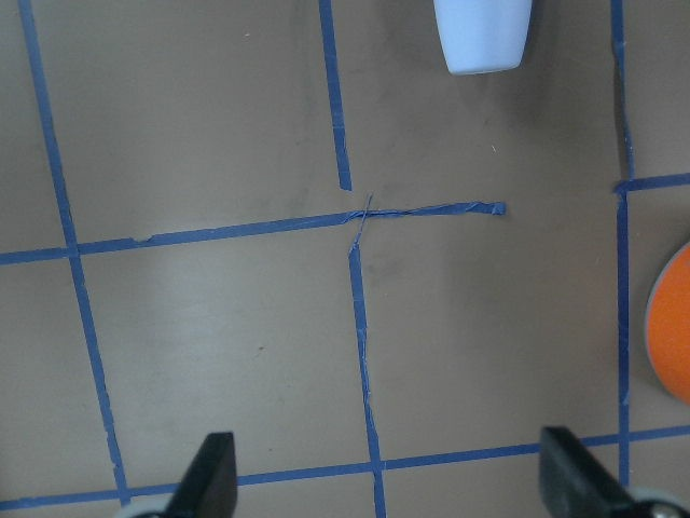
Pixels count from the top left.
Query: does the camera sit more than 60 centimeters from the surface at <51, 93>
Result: No
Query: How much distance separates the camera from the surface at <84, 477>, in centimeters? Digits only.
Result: 46.9
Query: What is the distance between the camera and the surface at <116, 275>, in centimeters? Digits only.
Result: 43.8
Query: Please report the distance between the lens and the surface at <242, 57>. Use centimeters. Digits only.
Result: 40.9
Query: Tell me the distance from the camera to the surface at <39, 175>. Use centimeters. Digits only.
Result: 42.4
